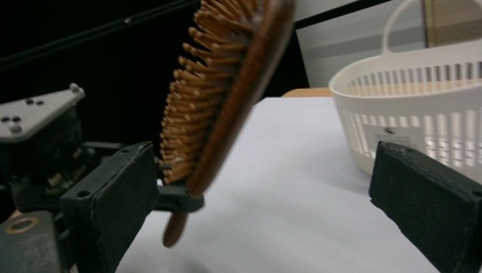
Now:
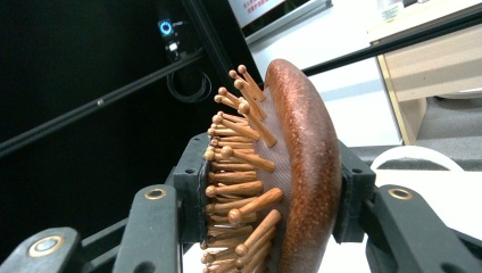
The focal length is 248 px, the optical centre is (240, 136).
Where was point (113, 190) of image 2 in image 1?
[135, 111]
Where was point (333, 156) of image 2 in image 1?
on the gripper
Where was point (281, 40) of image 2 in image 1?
out of view
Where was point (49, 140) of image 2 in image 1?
[80, 52]
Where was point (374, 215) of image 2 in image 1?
on the gripper
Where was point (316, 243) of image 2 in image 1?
on the gripper
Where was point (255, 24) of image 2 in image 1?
out of view
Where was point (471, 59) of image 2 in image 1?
out of view
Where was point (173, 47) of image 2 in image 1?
out of view
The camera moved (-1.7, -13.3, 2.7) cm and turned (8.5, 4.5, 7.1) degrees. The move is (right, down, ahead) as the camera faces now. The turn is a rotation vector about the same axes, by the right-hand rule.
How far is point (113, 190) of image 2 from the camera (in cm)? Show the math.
Same point in image 1: (135, 111)
Lens distortion: small
Without the rotation = (135, 111) rotated by (-8.5, -4.5, -7.1) degrees = (111, 162)
Shift in y = 162 − 190 = -28 px
Pixels from centre = 162 − 136 = 26 px
Depth = (focal length × move down − pixels from centre × move ahead) / shift = (248 × (-13.3) − 26 × 2.7) / (-28) = (-3298.4 − 70.2) / (-28) = -3368.6 / (-28) = 120.3 cm
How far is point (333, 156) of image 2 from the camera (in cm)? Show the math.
Same point in image 1: it moves with the camera, so can't triangulate
Depth by eye ≈ 6.5 cm
